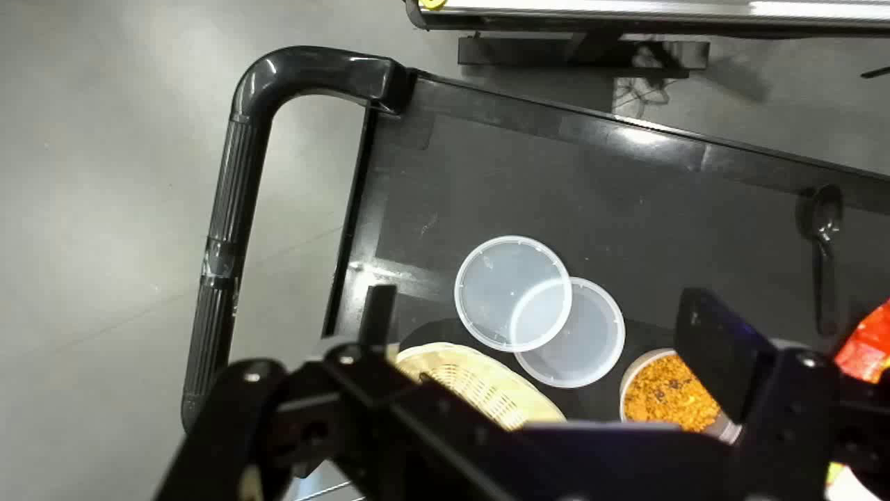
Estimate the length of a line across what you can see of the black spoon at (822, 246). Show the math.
Physical size ~ 14.3 cm
Endpoints: (818, 327), (825, 186)
Size in pixels = sqrt((825 - 818)**2 + (327 - 186)**2) = 141 px
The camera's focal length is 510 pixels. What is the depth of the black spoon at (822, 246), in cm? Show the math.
Distance from the camera = focal length * physical size / size in pixels = 510 * 14.3 / 141 = 51.7 cm
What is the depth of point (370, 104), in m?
0.498
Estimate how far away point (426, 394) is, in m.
0.093
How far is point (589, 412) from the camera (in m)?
0.554
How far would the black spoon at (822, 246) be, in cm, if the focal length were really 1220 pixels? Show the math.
Distance from the camera = focal length * physical size / size in pixels = 1220 * 14.3 / 141 = 123.7 cm
